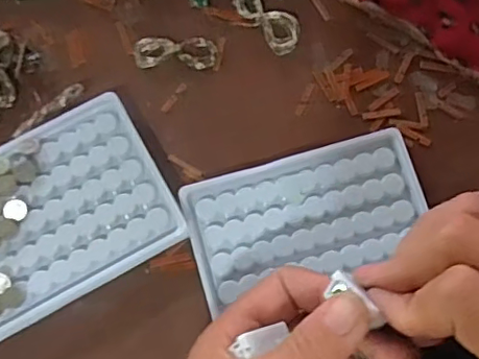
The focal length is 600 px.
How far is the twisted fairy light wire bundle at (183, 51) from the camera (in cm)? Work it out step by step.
Edge pixels: (132, 54), (220, 54)
True size ≈ 5.3 cm
Size in the image = 220 − 132 = 88 px
Depth = focal length × true size / size in the image = 600 × 5.3 / 88 = 36.1 cm
